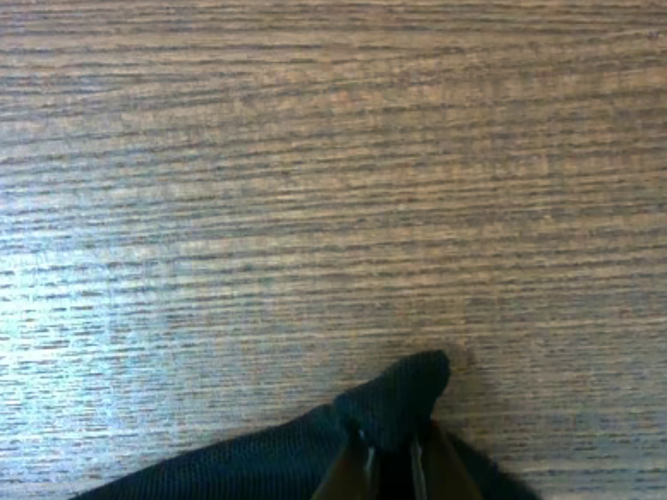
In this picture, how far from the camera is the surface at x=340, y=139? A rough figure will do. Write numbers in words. Eleven centimetres.
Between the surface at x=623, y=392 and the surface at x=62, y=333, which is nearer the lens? The surface at x=623, y=392.
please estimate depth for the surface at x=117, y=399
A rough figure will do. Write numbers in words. Eleven centimetres.
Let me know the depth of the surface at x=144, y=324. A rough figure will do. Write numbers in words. Eleven centimetres.
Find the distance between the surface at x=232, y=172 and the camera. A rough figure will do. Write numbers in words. Eleven centimetres.
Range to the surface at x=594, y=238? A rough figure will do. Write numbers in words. Ten centimetres.
